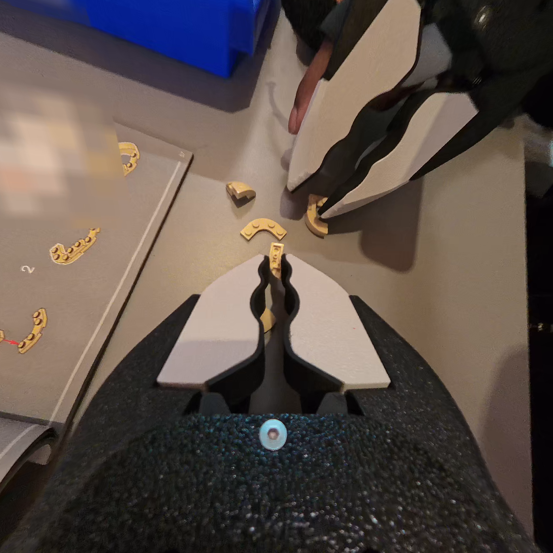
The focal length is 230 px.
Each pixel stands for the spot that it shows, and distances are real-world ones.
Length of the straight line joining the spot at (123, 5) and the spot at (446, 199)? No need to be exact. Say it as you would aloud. twenty-eight centimetres
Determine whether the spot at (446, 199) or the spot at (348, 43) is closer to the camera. the spot at (348, 43)
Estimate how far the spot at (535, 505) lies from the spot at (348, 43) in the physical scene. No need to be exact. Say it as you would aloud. thirty-four centimetres
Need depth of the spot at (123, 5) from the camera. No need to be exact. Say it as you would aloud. fifteen centimetres
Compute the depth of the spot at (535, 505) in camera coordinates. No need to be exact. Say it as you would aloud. eighteen centimetres
